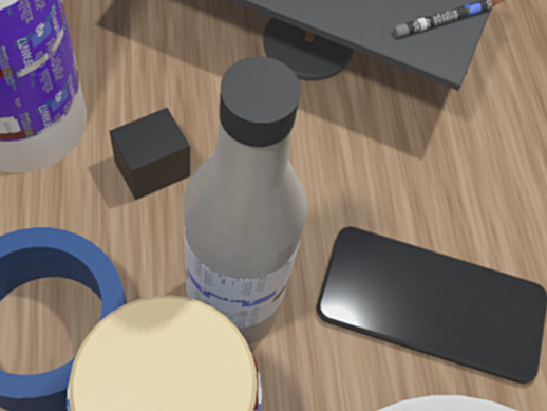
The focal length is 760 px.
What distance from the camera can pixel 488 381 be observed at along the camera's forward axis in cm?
47.8

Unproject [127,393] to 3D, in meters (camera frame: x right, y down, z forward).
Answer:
(-0.062, 0.080, 0.320)

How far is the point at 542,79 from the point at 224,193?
1.199 feet

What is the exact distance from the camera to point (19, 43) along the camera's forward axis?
1.347 ft

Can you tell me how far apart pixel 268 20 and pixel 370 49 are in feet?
0.439

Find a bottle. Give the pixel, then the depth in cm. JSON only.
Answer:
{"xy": [246, 200], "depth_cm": 32.5}

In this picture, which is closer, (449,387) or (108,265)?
(108,265)

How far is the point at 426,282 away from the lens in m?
0.497

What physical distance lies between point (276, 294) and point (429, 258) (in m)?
0.139

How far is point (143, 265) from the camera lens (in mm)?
493

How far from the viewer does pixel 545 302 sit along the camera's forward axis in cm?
49.8

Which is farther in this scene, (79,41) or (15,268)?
(79,41)

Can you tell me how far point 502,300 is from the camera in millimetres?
496

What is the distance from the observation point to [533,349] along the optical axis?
0.482 m

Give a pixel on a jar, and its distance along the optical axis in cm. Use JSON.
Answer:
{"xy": [164, 391], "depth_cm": 32.2}

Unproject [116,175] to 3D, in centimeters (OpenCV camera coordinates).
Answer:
(-10.8, -2.0, 52.1)

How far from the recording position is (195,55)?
575 mm

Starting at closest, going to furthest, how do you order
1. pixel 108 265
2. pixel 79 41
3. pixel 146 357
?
pixel 146 357, pixel 108 265, pixel 79 41

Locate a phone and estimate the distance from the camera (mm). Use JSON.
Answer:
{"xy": [434, 304], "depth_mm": 490}

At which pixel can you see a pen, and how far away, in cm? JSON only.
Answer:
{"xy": [445, 17], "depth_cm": 49.7}

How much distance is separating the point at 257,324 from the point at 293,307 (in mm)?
52
